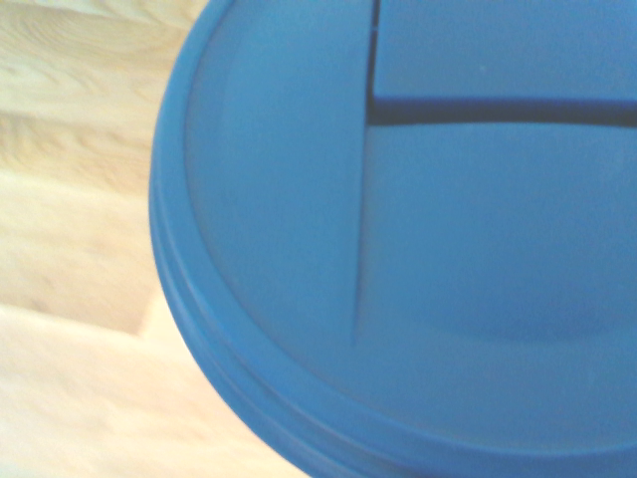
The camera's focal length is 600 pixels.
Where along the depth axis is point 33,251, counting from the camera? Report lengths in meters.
~0.445 meters

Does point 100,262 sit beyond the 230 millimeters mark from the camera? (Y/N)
Y

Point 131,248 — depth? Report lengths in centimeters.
~44.2 centimeters

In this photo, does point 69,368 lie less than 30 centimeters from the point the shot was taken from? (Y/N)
N

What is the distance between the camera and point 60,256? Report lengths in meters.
~0.443 meters

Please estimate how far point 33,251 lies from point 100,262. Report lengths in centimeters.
~5.1 centimeters

